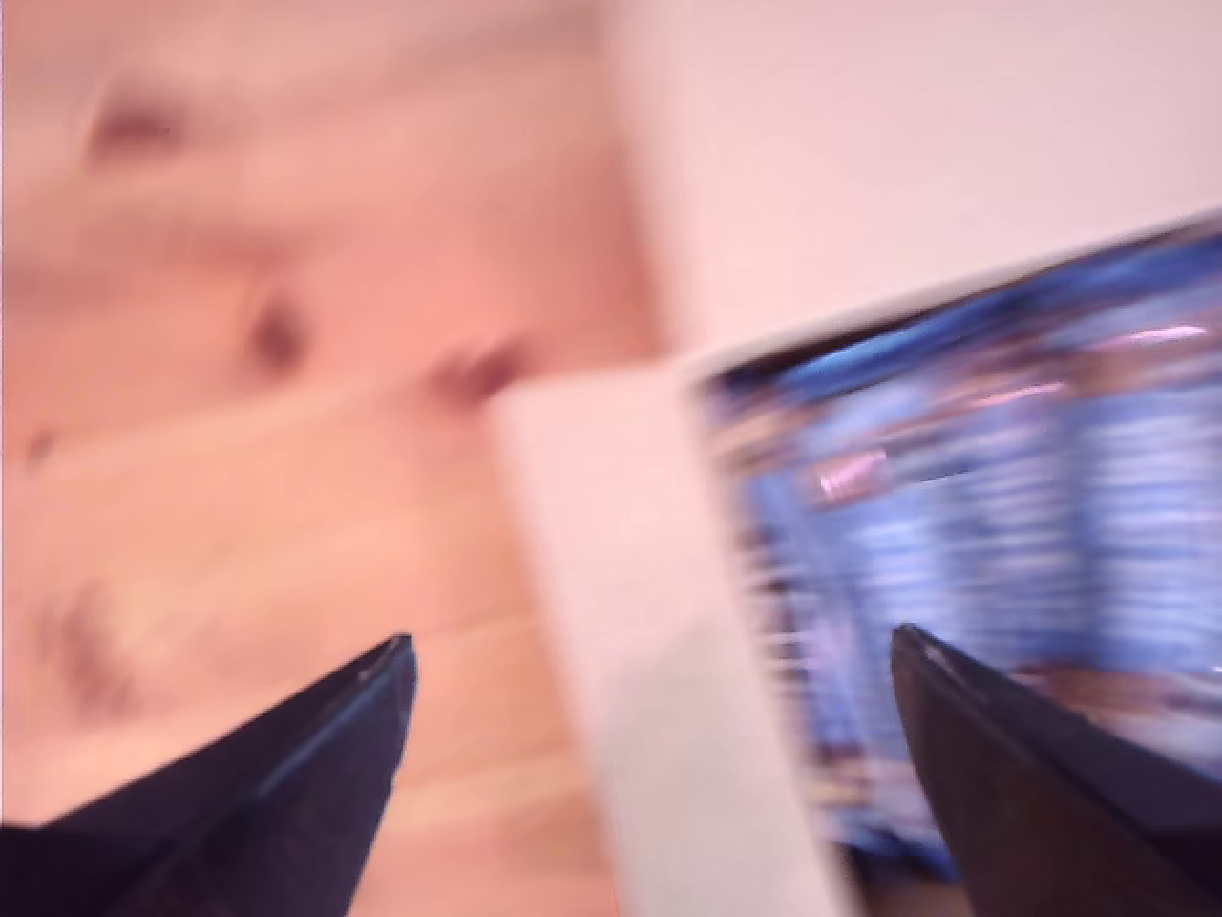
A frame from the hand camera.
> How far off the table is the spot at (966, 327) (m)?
0.067 m.
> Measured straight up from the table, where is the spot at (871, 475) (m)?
0.061 m.
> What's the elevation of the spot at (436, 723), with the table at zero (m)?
0.000 m.
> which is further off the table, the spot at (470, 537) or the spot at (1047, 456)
The spot at (1047, 456).
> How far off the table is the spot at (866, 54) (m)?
0.112 m.
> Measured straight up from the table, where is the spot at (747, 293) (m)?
0.091 m.
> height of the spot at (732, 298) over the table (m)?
0.091 m.
